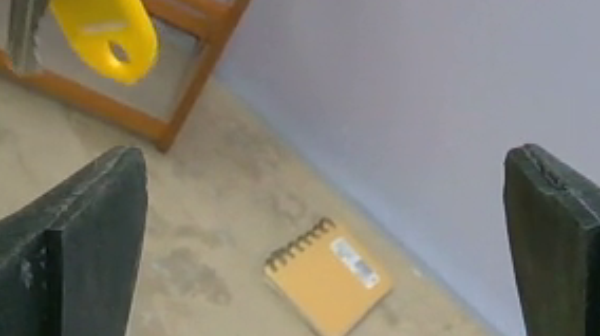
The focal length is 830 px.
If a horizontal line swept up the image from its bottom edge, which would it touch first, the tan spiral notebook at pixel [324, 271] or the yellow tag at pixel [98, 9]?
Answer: the tan spiral notebook
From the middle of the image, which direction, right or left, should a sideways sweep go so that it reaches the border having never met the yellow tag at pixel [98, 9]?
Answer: right
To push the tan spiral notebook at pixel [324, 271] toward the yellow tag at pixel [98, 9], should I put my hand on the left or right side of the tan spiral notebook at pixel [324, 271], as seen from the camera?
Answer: right
